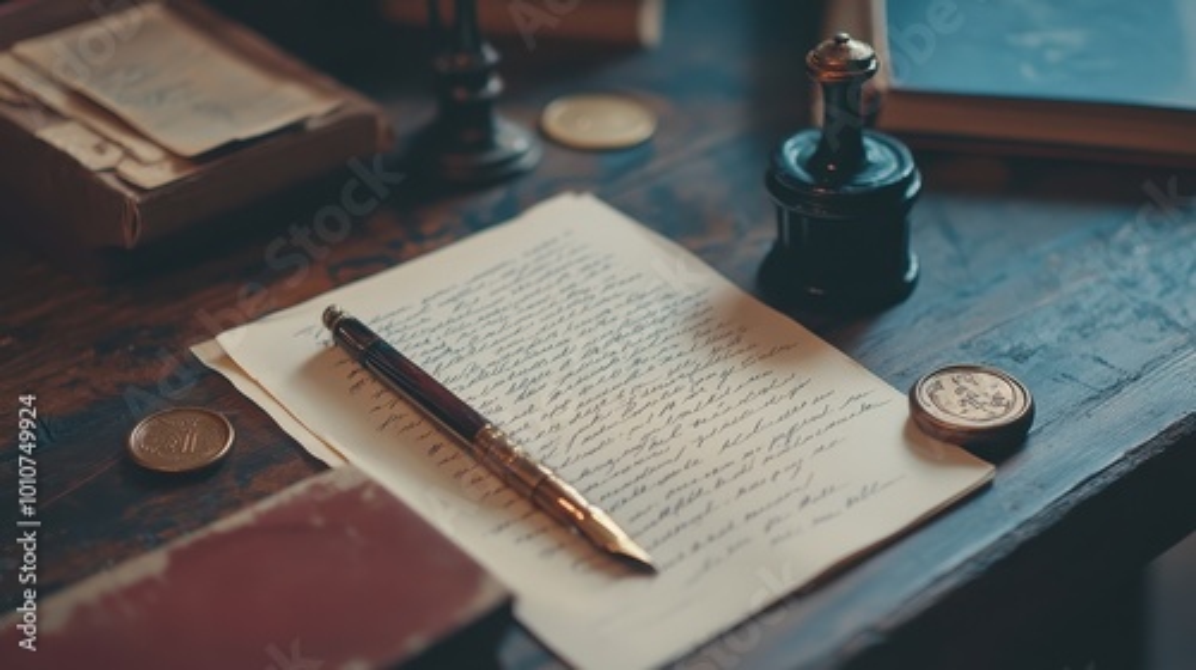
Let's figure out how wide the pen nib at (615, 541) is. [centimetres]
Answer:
Probably around 0.7 cm.
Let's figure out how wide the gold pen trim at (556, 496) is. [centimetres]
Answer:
Probably around 1.0 cm.
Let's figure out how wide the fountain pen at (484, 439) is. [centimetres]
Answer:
Probably around 1.1 cm.
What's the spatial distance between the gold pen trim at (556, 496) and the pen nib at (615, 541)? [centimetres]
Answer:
2.4 cm
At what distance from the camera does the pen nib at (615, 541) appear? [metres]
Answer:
That's 0.648 m.
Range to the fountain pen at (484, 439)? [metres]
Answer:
Somewhere near 0.679 m.
